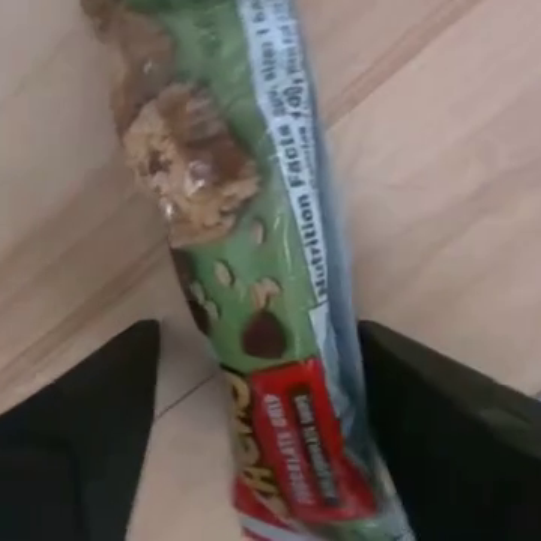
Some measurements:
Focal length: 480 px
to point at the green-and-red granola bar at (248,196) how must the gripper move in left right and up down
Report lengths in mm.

Left by 4 mm; up by 40 mm

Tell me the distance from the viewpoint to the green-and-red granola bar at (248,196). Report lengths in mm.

About 76 mm

